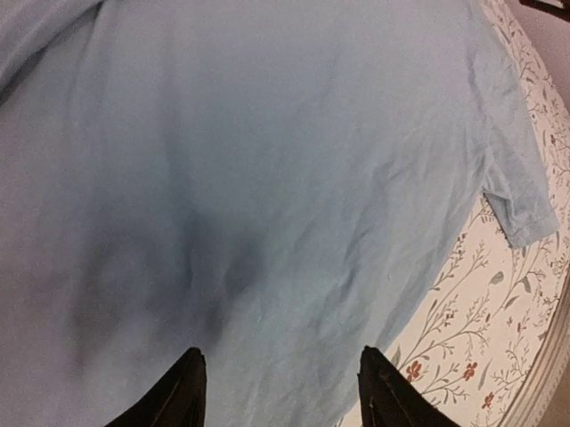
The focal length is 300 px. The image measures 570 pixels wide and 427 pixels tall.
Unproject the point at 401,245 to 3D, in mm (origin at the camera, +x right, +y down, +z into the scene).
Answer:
(75, 22, 180)

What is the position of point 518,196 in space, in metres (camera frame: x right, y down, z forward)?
(0.235, -0.013, 0.239)

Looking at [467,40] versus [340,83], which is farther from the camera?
[467,40]

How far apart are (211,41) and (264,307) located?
0.151 metres

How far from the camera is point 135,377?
0.125m

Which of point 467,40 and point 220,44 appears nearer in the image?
point 220,44

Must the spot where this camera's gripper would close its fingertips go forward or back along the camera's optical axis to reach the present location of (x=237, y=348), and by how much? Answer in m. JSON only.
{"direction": "forward", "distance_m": 0.050}

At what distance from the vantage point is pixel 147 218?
13.6 cm

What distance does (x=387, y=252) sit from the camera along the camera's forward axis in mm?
175

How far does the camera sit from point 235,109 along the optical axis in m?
0.154

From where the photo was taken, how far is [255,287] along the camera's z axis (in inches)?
5.83

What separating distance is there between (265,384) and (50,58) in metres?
0.222

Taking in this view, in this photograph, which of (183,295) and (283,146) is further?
(283,146)

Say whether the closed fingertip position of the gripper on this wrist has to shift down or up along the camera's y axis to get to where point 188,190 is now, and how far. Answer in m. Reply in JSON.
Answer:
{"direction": "up", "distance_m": 0.061}

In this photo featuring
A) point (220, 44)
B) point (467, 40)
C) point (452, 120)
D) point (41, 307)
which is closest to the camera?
point (41, 307)

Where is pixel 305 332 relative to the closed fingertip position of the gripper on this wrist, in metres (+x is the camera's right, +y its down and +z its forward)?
(0.012, 0.015, 0.061)

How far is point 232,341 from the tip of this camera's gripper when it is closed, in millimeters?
57

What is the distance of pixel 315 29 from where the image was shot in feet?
0.587

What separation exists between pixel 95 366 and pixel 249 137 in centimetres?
14.5

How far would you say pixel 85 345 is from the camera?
0.391 ft

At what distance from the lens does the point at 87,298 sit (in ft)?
0.403

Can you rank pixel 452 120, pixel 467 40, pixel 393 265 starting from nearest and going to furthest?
pixel 393 265 < pixel 452 120 < pixel 467 40

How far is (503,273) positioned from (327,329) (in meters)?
0.186

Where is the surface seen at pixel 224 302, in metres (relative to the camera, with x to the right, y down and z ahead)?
(-0.028, 0.046, 0.143)

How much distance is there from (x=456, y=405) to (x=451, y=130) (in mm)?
230

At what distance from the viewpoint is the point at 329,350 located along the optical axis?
0.158m

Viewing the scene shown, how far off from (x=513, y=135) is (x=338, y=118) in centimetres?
22.3
